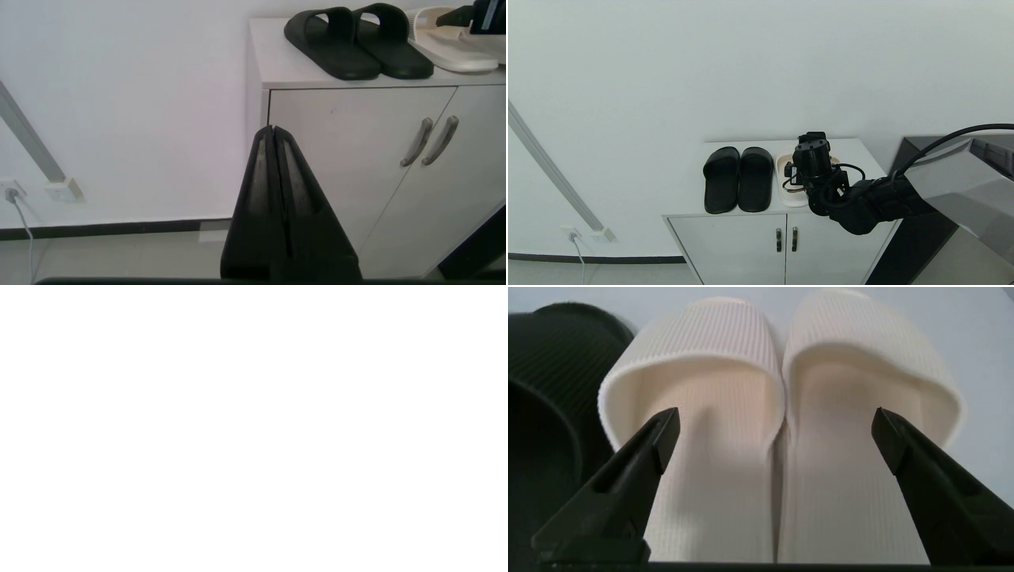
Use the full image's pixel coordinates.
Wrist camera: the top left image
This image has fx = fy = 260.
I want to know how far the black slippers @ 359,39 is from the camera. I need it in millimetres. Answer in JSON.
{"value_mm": 418}
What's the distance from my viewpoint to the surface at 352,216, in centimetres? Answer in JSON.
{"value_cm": 57.4}
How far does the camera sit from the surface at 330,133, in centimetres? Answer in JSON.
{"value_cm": 40.2}
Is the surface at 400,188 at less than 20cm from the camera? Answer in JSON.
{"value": false}
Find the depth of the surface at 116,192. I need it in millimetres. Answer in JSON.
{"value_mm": 892}
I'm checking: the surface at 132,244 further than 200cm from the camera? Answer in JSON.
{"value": false}
